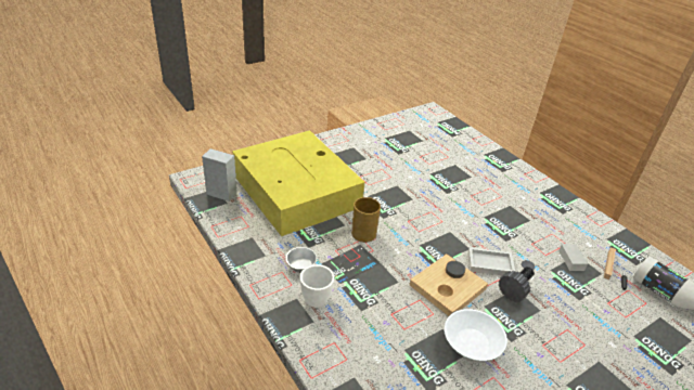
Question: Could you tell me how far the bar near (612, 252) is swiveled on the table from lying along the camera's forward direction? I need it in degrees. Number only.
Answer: 25

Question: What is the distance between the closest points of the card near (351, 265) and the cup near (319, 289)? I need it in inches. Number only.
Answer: 1.2

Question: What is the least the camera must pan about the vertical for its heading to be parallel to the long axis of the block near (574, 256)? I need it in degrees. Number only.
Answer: 6

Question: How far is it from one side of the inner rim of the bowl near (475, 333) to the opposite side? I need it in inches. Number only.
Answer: 3.3

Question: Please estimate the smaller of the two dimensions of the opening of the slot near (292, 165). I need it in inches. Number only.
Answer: 1.3

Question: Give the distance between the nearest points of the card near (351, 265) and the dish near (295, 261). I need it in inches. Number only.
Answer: 0.5

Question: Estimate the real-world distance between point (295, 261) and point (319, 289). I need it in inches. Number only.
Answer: 4.7

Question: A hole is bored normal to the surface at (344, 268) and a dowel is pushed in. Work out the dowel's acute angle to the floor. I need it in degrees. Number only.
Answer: 90

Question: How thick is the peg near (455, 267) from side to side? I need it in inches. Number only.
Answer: 1.3

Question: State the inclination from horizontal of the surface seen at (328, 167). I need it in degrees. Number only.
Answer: 0

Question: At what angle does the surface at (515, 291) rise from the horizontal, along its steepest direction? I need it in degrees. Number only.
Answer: 90

